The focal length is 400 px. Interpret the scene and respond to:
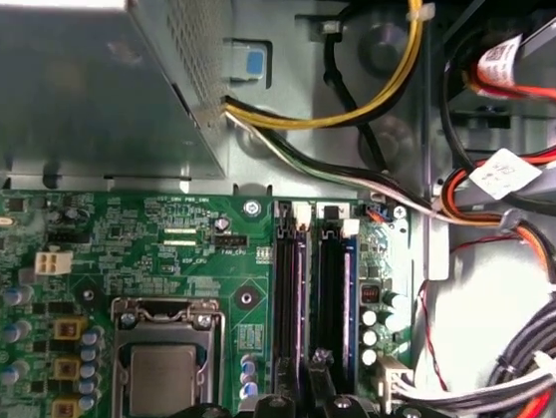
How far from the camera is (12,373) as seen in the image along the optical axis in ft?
0.57

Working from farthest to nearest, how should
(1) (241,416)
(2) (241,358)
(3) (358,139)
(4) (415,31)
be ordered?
1. (3) (358,139)
2. (2) (241,358)
3. (4) (415,31)
4. (1) (241,416)

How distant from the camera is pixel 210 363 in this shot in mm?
181

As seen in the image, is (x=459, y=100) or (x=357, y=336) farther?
(x=459, y=100)

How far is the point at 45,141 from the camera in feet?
0.42

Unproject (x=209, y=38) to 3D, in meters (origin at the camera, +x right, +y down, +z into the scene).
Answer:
(-0.022, -0.055, 0.128)

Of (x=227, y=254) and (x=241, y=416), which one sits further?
(x=227, y=254)

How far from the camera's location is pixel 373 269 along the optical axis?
0.19 m

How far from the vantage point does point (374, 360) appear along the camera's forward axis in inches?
7.00

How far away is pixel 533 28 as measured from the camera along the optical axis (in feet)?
0.45

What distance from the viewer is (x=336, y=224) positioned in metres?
0.18

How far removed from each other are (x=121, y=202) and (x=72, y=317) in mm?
58

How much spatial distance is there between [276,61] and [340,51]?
0.113 ft

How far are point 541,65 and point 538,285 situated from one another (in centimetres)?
12.2

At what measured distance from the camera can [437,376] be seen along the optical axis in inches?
7.88

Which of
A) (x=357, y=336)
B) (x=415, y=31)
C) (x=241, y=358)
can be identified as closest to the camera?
(x=415, y=31)

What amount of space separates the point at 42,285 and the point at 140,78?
15.2cm

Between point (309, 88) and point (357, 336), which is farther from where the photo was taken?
point (309, 88)

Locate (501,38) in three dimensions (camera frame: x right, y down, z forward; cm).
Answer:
(8.1, -6.1, 14.3)

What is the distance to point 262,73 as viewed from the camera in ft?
0.69

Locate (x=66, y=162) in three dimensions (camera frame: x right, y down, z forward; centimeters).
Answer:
(-8.8, -1.9, 16.3)

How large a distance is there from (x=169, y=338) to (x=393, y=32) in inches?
7.62

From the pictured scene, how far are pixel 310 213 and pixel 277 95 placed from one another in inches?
2.65
